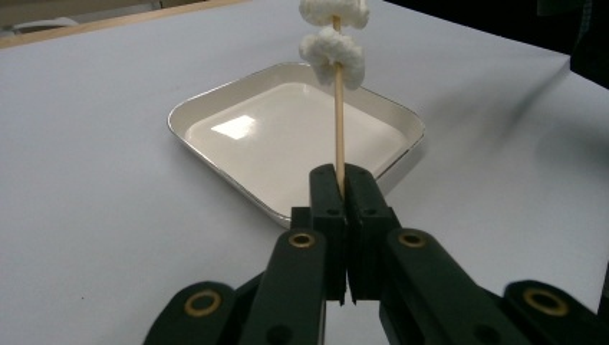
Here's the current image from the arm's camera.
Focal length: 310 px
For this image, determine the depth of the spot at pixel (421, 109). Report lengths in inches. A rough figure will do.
Approximately 11 inches.
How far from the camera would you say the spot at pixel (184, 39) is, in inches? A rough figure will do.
Roughly 14 inches from the viewpoint.
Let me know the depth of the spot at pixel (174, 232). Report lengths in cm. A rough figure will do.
Approximately 17 centimetres.
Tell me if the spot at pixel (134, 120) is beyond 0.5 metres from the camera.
No
